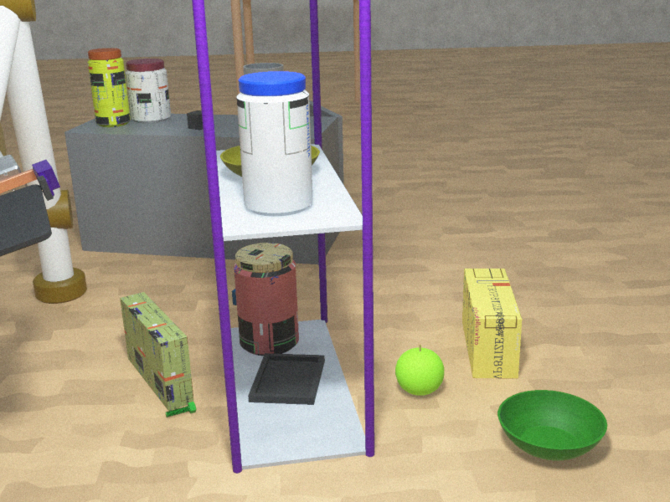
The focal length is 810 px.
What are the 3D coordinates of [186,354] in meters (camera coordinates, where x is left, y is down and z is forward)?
(0.191, 0.133, 1.045)

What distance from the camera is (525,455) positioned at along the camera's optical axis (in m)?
0.950

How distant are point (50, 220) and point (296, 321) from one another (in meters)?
0.461

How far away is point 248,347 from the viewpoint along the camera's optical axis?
1177 mm

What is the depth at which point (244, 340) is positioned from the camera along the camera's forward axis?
1.178 meters

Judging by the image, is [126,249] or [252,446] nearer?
[252,446]

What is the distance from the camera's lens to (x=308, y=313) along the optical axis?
4.323 ft

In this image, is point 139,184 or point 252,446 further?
point 139,184

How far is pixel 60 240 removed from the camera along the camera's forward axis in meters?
1.360

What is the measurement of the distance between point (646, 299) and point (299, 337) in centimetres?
57.7

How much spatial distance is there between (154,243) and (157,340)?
1.852 ft

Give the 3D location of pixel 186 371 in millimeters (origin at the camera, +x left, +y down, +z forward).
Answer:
(193, 156, 1053)

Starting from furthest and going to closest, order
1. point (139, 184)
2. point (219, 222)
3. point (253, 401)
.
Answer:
point (139, 184)
point (253, 401)
point (219, 222)

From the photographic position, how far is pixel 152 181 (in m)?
1.517

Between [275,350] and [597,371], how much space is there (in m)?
0.452

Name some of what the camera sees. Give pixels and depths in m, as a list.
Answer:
- jar [266, 299]: 1.138 m
- box [491, 324]: 1.083 m

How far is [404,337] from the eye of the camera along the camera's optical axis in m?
1.231

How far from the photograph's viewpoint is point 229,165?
3.242 ft
